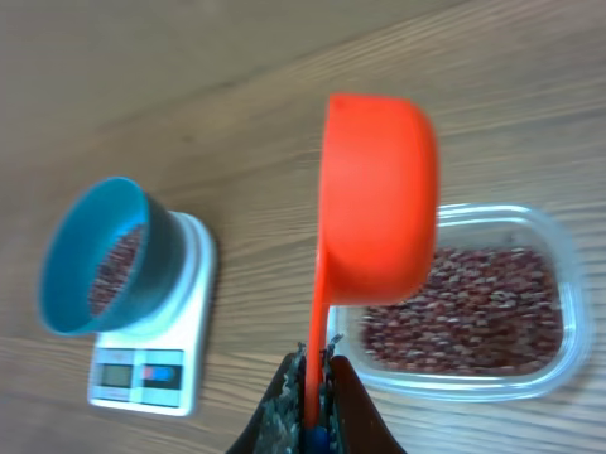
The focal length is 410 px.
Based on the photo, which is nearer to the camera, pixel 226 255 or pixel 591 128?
pixel 591 128

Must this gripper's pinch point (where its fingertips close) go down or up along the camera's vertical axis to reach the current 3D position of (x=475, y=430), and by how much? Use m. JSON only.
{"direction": "down", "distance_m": 0.109}

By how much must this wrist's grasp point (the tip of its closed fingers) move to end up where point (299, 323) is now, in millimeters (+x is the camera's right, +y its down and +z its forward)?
(-8, 57, 293)

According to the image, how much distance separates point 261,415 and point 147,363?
0.429 metres

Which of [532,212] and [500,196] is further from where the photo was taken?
[500,196]

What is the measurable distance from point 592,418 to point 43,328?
2.190 feet

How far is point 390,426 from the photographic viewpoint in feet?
1.021

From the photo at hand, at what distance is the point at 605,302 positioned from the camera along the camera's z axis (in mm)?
266

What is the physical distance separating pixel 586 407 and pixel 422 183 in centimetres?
25.2

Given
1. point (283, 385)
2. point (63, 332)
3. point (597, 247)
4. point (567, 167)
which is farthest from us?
point (63, 332)

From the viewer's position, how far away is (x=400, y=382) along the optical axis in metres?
0.249

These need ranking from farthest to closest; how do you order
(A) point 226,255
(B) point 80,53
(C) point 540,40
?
1. (B) point 80,53
2. (A) point 226,255
3. (C) point 540,40

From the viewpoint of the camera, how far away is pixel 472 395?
0.229m

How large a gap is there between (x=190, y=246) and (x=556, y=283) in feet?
1.133

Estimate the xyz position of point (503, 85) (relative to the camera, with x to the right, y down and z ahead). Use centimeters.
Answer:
(18.5, -13.1, 36.6)

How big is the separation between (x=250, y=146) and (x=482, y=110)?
0.277 meters

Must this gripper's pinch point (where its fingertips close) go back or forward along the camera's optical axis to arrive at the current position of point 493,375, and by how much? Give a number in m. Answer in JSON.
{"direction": "forward", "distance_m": 0.162}

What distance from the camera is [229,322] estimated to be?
43.4 centimetres

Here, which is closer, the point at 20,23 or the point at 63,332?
the point at 63,332

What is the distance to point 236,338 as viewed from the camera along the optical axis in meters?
0.422

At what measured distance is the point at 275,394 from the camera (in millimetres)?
73

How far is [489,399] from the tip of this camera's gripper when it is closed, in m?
0.177

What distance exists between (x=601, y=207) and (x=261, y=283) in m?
0.307

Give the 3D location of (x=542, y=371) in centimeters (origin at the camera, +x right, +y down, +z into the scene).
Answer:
(12.9, 7.8, 21.3)

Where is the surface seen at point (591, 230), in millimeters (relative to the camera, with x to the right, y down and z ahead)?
(210, 2, 285)

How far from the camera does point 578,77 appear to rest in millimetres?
331

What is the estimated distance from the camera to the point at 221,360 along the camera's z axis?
42.1 centimetres
